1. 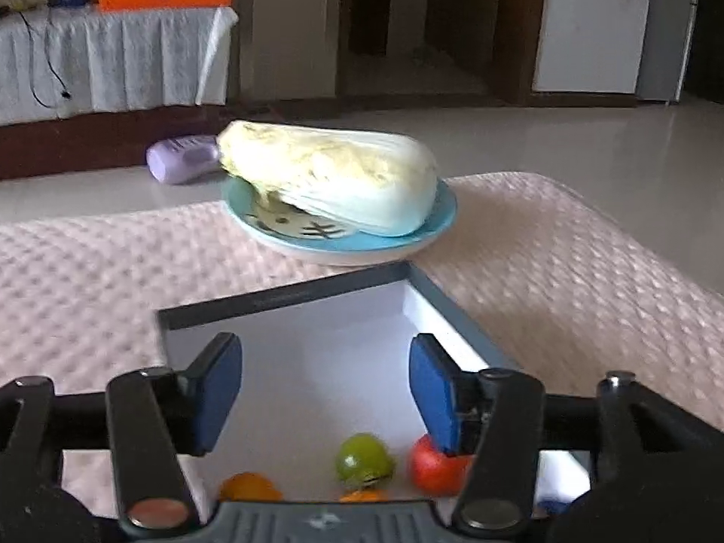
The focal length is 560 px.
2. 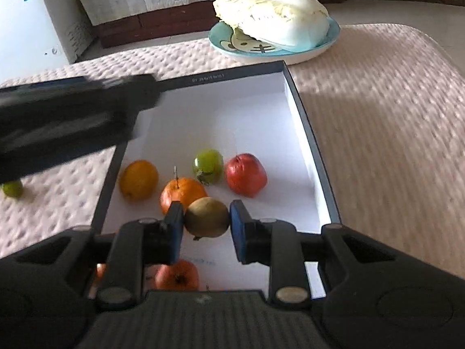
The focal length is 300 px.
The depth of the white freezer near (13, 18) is one hundred fifty-four centimetres.
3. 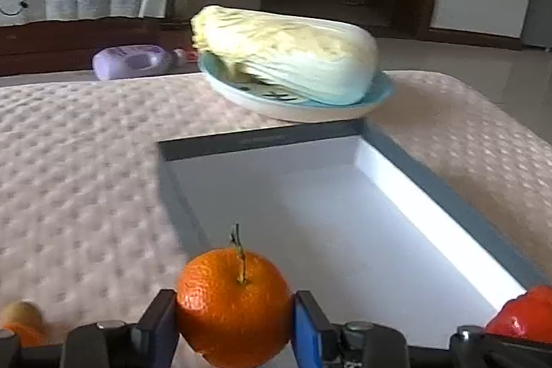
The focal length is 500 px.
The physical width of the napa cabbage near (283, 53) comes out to seven centimetres.
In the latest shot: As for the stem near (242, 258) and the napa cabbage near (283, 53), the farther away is the napa cabbage.
